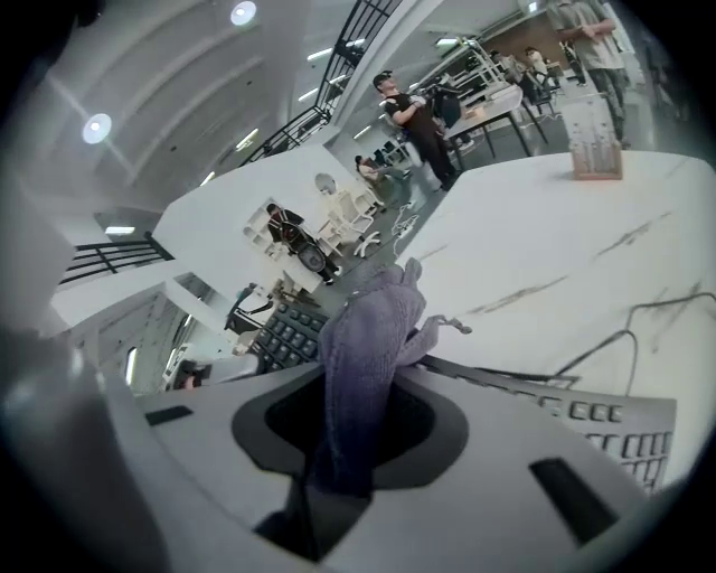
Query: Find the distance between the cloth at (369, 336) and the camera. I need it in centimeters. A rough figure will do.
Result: approximately 8 centimeters
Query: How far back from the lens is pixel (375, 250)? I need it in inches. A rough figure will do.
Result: approximately 95 inches
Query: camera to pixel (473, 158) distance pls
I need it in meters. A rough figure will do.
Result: approximately 1.92 meters
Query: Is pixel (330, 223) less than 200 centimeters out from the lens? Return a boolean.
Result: false
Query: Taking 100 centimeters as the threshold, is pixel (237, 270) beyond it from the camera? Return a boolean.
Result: true
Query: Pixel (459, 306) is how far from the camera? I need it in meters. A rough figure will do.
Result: approximately 0.23 meters
